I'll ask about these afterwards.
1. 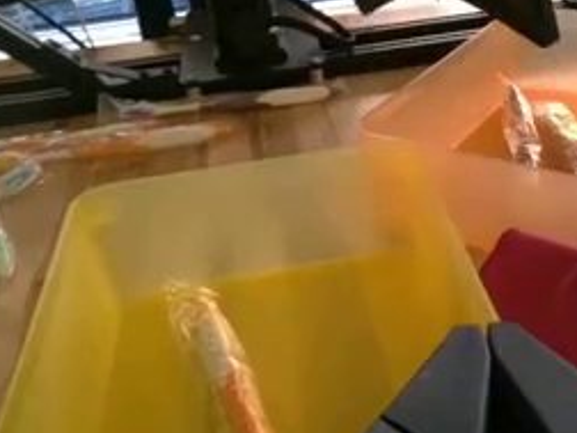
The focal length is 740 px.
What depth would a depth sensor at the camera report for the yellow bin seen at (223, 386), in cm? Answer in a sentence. It's about 35.6 cm away.
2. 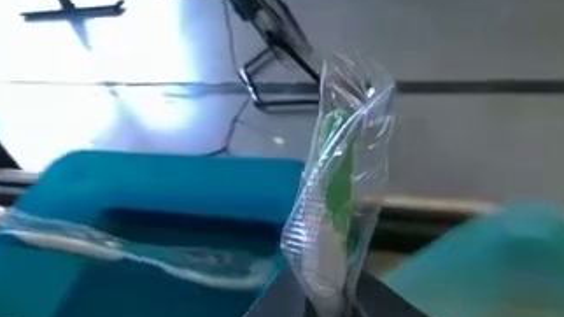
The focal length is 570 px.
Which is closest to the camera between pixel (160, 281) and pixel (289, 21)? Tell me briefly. Pixel (160, 281).
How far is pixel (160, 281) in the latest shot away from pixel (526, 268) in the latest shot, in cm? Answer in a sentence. They're about 20.3 cm apart.
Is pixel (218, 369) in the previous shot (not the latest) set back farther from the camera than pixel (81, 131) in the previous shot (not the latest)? nope
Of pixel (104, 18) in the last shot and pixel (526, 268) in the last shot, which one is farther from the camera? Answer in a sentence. Pixel (104, 18) in the last shot is the farther one.
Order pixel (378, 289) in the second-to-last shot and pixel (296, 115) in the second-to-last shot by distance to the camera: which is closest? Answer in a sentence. I'd say pixel (378, 289) in the second-to-last shot.
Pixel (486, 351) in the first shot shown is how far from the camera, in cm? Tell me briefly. Roughly 9.0 cm.
